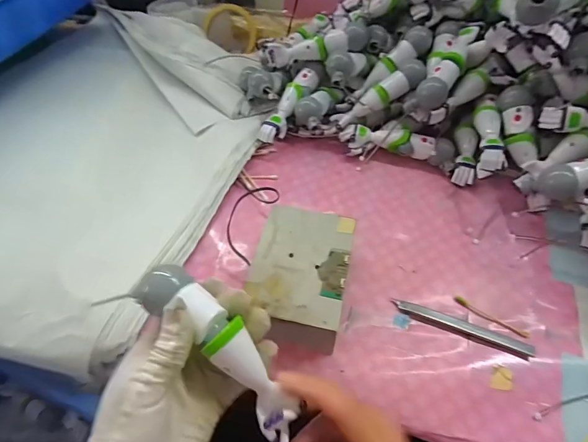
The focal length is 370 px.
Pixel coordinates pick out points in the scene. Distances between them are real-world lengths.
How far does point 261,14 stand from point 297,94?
31.6cm

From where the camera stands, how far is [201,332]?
233 mm

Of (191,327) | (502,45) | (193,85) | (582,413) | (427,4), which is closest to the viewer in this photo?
(191,327)

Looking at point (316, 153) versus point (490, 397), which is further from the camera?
point (316, 153)

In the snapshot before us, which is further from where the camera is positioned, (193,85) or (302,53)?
(193,85)

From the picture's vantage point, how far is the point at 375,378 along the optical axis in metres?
0.340

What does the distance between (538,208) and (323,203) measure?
25.9cm

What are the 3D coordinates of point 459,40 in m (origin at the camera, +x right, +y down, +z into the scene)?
(0.218, -0.238, 0.487)

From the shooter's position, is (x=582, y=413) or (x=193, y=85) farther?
(x=193, y=85)

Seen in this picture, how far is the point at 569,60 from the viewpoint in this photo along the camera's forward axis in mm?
403

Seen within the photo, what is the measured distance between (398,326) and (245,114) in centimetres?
36.5

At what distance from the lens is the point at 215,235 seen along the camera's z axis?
44.1 centimetres

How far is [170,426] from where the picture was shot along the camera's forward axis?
22.3cm

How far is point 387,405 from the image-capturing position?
328 mm

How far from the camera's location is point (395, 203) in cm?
46.4

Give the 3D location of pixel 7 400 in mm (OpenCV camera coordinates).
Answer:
(-516, 323, 664)

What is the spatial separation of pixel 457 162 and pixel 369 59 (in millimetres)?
189

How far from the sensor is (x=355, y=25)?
50.1 centimetres

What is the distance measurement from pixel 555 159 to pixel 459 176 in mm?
101

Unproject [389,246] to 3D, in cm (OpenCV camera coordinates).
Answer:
(11.0, 2.9, 42.5)

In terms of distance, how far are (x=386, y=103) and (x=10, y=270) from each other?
50.7 cm

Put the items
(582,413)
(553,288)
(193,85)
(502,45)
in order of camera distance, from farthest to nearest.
(193,85) > (502,45) > (553,288) > (582,413)

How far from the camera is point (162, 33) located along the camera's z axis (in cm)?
62.4
